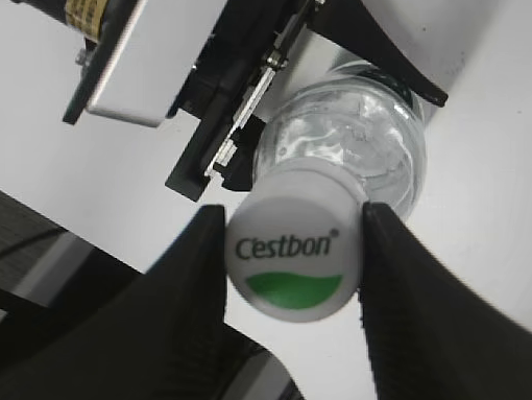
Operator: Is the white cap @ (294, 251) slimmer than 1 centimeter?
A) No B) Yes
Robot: A) No
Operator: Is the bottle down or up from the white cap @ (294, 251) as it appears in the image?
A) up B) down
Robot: A) up
